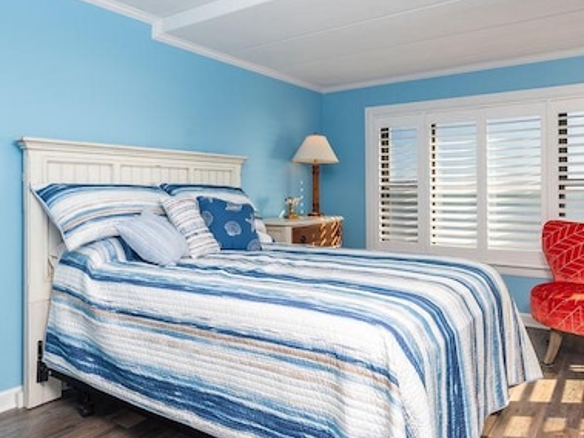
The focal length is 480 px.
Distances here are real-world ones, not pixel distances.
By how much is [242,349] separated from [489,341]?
105 cm

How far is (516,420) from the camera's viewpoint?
238cm

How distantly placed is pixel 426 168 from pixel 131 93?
106 inches

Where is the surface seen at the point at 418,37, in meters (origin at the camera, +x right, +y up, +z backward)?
(0.92, 1.32, -3.39)

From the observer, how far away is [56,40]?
2789 mm

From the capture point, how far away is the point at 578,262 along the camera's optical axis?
3.34 m

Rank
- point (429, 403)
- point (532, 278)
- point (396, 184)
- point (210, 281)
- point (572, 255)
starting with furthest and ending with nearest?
point (396, 184) > point (532, 278) > point (572, 255) > point (210, 281) > point (429, 403)

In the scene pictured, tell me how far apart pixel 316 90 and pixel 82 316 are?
3.50 m

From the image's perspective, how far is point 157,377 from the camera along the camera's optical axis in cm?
200

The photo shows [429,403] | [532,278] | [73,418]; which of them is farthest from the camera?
[532,278]

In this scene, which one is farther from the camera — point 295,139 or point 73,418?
point 295,139

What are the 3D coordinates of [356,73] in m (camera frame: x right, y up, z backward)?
(0.62, 1.38, -4.44)

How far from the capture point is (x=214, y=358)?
181cm

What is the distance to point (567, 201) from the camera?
3769 millimetres

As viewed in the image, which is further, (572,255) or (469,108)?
(469,108)

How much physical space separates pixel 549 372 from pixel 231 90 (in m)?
3.12

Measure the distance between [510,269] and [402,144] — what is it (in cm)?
151

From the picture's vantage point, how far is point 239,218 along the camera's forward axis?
120 inches

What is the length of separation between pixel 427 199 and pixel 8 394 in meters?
3.52

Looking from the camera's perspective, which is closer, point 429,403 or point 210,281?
point 429,403

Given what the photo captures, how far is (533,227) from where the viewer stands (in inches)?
155

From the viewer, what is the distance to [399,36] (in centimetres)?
336

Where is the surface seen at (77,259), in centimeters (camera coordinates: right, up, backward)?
(-107, -20, -245)
